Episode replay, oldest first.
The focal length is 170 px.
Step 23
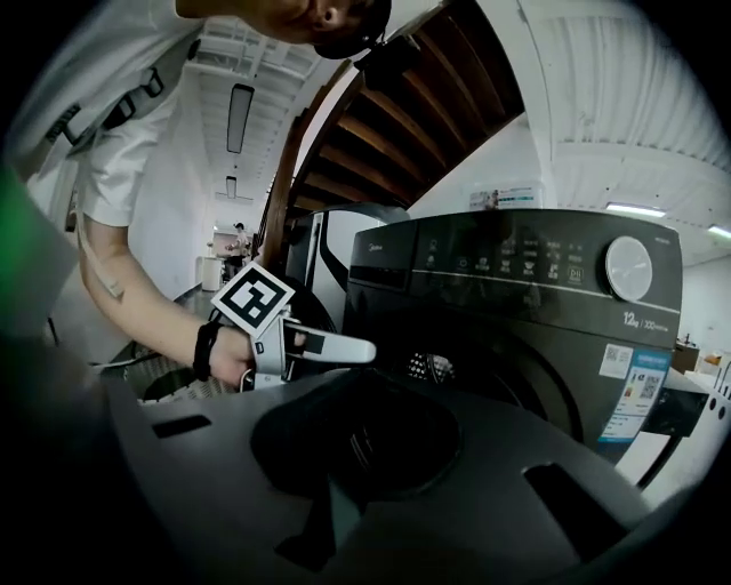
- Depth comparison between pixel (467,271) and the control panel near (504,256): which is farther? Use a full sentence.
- Of pixel (467,271) and the control panel near (504,256), the one farther from the camera is pixel (467,271).
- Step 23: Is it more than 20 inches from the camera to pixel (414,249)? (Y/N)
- N
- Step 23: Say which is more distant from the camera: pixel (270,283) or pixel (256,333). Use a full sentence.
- Of pixel (270,283) and pixel (256,333), the one with the larger depth is pixel (270,283).
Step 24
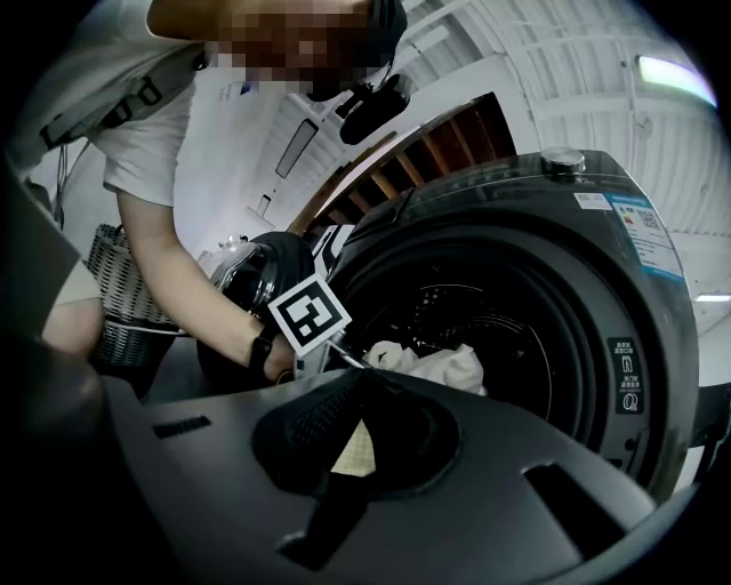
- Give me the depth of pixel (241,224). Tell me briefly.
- The camera depth at pixel (241,224) is 166.0 inches.
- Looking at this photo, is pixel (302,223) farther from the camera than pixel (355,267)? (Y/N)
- Y
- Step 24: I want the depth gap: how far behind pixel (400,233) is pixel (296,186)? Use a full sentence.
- From the camera, pixel (296,186) is more distant than pixel (400,233) by 101.9 inches.
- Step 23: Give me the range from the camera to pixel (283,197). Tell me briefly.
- Along the camera's viewing axis, pixel (283,197) is 54.7 inches out.
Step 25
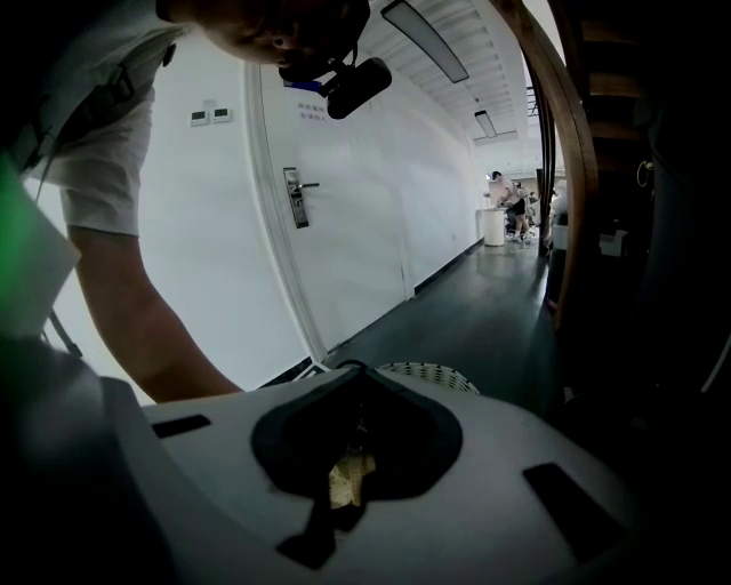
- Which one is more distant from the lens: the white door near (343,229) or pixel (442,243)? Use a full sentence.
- For the white door near (343,229) versus pixel (442,243), the deeper object is pixel (442,243).
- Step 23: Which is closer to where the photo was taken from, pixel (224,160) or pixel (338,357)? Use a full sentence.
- Of the two, pixel (224,160) and pixel (338,357), the one nearest the camera is pixel (338,357).
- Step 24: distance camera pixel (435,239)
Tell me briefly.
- Pixel (435,239) is at a depth of 8.9 inches.
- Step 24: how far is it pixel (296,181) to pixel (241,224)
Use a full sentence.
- The real-world distance between pixel (296,181) and pixel (241,224) is approximately 109.1 inches.
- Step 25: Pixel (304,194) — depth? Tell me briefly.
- Pixel (304,194) is at a depth of 33.4 inches.
